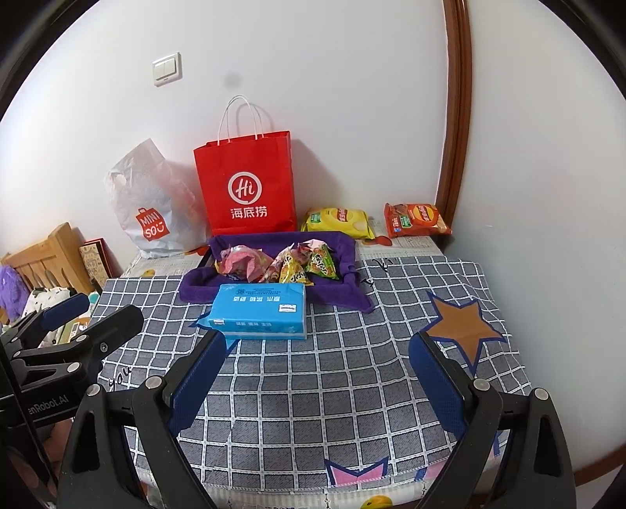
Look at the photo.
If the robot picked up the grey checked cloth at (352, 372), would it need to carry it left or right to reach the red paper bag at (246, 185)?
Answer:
Left.
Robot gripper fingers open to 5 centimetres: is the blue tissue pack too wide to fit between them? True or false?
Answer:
True.
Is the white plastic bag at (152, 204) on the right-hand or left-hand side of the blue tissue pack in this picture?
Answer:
Left.
